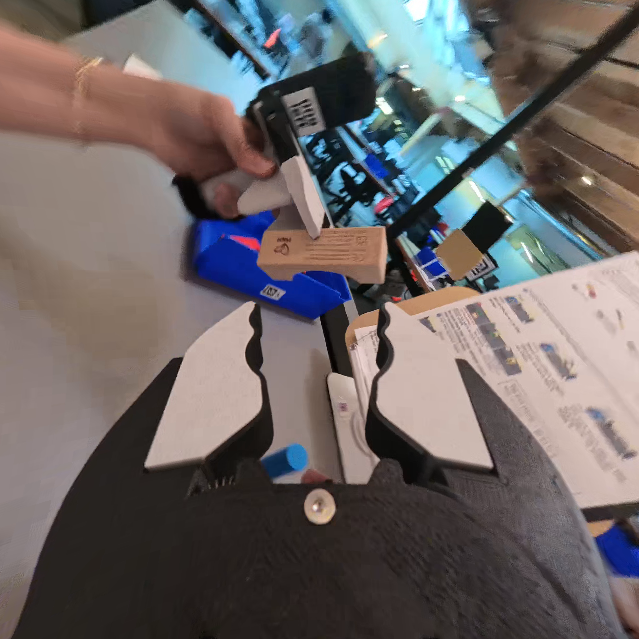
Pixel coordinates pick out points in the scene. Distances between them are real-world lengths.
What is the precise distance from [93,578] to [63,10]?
3.587 metres

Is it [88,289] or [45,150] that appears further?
[45,150]

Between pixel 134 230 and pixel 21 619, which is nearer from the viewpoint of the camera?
pixel 21 619

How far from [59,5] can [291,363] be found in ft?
11.275

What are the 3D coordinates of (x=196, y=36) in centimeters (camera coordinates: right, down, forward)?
(-55.4, -127.1, 120.5)

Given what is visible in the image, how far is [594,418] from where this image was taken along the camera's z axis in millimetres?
306

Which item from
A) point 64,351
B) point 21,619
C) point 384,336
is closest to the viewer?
point 21,619

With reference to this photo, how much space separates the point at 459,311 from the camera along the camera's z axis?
1.427ft

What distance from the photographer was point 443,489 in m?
0.058

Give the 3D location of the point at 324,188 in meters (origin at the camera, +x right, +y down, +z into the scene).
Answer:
(0.072, -1.943, 3.987)

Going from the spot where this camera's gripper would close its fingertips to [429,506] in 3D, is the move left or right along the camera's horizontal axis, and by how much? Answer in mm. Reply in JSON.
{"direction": "right", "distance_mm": 20}

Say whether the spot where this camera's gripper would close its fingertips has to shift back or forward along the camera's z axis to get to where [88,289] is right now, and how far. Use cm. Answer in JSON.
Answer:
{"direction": "forward", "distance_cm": 16.6}

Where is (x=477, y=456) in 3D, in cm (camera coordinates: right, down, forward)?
(3.7, 3.2, 6.2)

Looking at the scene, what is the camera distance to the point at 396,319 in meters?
0.112

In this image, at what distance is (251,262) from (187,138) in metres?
0.208

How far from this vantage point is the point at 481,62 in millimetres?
3832

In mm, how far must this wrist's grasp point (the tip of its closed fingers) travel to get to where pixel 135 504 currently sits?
108

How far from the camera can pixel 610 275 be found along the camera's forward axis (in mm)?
393

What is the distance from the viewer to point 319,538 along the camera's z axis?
0.150ft

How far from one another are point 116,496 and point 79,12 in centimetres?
374.9

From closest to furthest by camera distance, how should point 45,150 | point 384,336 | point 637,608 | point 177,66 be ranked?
point 384,336, point 45,150, point 177,66, point 637,608

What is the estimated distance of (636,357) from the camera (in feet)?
1.073

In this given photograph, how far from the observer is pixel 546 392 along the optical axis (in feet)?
1.097

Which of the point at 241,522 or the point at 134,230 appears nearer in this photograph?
the point at 241,522

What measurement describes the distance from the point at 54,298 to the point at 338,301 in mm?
416

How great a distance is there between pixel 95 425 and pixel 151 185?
1.385 ft

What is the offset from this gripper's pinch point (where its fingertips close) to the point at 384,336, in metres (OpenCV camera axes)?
(0.024, 0.014, -0.044)
